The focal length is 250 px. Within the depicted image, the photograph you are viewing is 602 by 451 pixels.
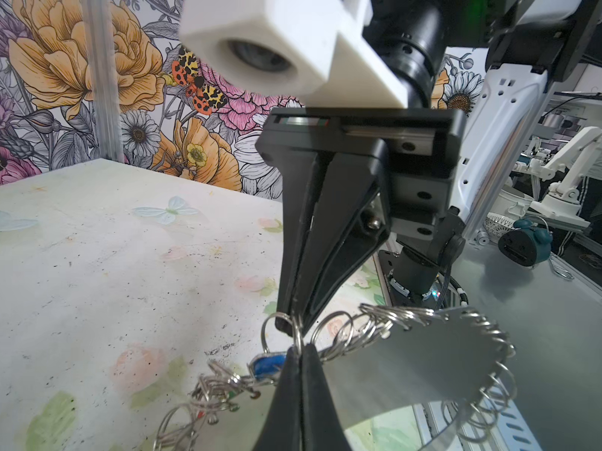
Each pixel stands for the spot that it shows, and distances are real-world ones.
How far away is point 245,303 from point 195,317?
0.209 ft

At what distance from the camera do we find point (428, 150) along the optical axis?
109 mm

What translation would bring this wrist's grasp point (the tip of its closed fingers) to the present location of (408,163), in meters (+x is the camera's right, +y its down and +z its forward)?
(0.050, -0.075, 0.021)

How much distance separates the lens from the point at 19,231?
374 mm

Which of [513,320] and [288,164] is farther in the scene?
[513,320]

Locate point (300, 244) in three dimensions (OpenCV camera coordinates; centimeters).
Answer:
(0.0, 0.8, 11.7)

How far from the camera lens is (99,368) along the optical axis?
0.24 m

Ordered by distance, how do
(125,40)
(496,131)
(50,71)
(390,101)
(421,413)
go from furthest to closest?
1. (125,40)
2. (50,71)
3. (496,131)
4. (421,413)
5. (390,101)

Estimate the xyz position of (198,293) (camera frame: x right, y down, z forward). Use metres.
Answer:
(-0.138, 0.085, 0.344)

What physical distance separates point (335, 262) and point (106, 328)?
28.2cm

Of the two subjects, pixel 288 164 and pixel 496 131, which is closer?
pixel 288 164

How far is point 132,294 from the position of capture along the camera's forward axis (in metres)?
0.32

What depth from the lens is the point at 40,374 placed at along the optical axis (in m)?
0.23

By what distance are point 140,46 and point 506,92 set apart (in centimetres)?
76.6

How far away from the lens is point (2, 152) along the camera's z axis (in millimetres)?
487

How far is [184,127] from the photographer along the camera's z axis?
0.68 m

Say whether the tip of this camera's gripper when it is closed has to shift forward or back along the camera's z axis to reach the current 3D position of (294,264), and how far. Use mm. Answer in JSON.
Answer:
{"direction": "forward", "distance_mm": 21}

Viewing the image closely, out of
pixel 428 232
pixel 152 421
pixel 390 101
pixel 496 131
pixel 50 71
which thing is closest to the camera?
pixel 390 101

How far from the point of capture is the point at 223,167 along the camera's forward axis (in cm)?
71.8

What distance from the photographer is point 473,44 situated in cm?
16.4

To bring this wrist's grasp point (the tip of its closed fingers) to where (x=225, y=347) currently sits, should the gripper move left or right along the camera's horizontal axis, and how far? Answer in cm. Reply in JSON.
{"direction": "left", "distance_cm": 8.5}

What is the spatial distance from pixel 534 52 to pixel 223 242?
514mm

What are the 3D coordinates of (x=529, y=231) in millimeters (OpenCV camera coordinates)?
(536, 12, 592)

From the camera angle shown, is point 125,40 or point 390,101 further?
point 125,40

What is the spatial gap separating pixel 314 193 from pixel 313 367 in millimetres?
67

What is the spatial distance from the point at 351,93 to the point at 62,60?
0.76 meters

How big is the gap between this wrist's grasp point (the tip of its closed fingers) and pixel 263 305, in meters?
0.27
